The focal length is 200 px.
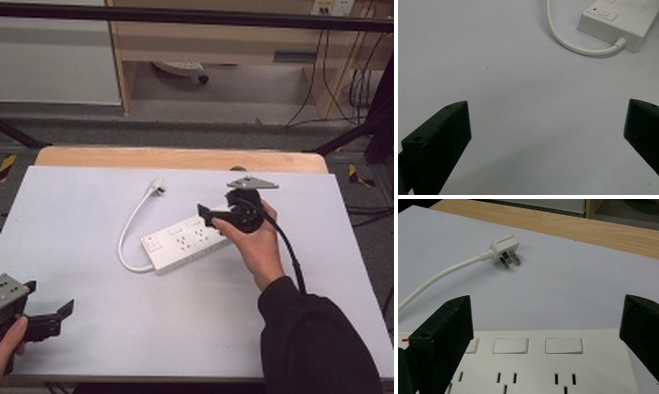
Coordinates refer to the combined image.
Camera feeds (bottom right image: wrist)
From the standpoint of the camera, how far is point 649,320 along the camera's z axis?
0.085 m

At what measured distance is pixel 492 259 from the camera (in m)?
0.270

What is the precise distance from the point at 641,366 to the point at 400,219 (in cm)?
50.4

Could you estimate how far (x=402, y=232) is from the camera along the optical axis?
15.40 inches

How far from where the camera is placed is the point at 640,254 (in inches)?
11.19

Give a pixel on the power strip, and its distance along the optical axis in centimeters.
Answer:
[536, 367], 15.8 centimeters

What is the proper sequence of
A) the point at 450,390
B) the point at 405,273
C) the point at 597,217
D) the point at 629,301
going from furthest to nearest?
the point at 597,217
the point at 405,273
the point at 450,390
the point at 629,301

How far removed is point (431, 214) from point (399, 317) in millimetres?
275

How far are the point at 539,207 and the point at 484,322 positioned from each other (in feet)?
4.576

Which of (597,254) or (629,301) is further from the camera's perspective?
(597,254)

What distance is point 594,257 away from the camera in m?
0.265

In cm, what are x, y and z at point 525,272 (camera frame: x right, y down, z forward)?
(-0.4, -3.2, 26.6)

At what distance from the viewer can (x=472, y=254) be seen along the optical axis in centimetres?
31.0

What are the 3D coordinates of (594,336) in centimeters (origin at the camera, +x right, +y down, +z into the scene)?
(5.4, 3.3, 16.7)

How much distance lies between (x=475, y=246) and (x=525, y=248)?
85 mm

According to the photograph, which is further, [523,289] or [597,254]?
[597,254]

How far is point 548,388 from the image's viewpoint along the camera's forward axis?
5.77 inches

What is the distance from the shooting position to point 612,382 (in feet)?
0.469
